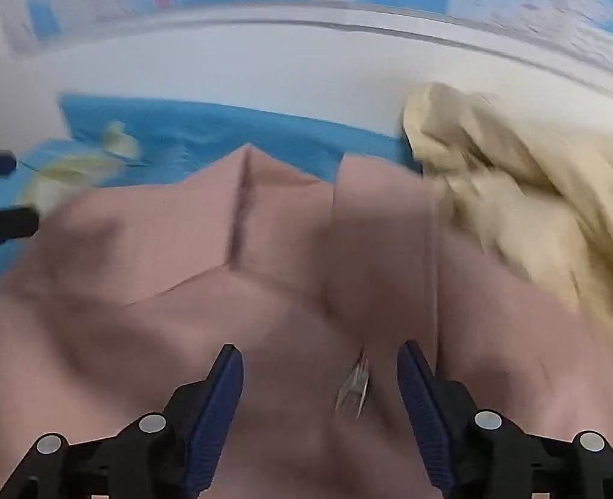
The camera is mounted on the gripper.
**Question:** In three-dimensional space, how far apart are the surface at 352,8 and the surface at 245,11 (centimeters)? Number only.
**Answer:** 9.3

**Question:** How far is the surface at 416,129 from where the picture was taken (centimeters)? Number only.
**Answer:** 25.5

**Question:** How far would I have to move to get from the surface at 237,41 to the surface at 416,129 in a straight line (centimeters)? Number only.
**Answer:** 16.6

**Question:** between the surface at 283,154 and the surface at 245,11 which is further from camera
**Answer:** surface at 283,154

